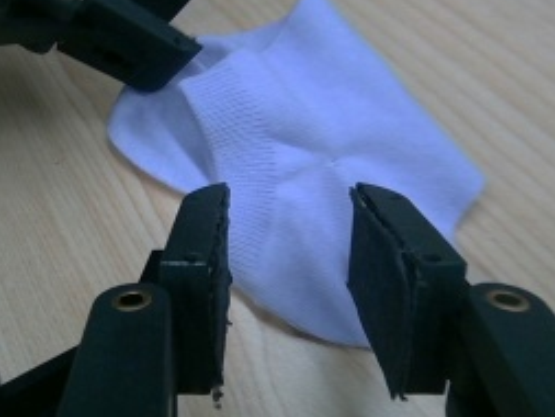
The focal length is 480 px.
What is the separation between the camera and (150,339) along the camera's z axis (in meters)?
0.061

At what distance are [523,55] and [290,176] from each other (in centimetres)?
10.8

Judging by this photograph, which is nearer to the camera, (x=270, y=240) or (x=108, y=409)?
(x=108, y=409)

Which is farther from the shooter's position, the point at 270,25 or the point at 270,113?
the point at 270,25

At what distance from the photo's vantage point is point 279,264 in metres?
0.131

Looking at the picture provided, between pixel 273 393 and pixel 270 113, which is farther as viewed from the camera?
pixel 270 113

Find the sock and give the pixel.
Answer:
(303,128)

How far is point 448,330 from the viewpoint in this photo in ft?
0.248

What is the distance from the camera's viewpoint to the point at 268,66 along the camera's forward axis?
0.492ft

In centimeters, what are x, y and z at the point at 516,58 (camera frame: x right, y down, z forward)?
(8.9, -5.6, 18.1)

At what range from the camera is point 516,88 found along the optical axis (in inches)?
6.80

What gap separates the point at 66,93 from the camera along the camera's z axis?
17.3 centimetres

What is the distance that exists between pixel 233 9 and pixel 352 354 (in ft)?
0.475

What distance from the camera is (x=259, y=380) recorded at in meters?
0.123

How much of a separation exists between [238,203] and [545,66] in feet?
0.421

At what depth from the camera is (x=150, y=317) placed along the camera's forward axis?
65 mm

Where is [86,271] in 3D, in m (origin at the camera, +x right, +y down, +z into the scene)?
(-0.056, 0.018, 0.138)

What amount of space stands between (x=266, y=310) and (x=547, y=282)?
78mm
